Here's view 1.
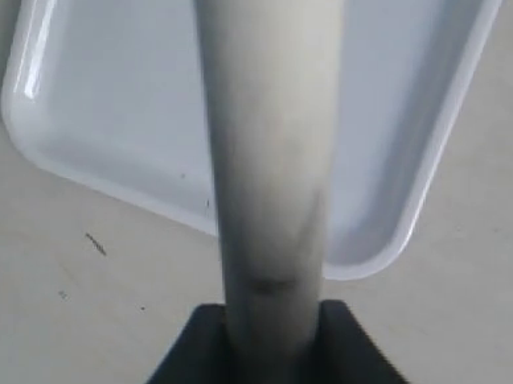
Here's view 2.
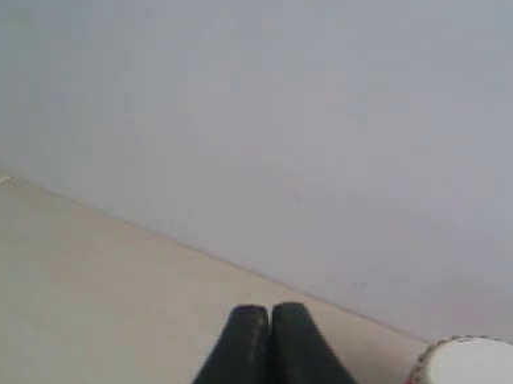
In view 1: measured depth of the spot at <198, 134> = 0.292 metres
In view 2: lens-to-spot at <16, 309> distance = 0.737 metres
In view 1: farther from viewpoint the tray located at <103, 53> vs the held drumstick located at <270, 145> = the tray
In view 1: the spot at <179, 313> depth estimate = 0.308 metres
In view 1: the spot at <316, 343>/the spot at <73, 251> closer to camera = the spot at <316, 343>
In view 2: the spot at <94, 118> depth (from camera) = 0.831 metres
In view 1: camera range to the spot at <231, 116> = 0.073 metres
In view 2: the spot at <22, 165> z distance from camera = 0.969 metres
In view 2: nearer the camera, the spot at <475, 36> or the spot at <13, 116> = the spot at <475, 36>
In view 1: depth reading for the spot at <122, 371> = 0.321 metres
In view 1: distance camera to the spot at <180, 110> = 0.293 metres
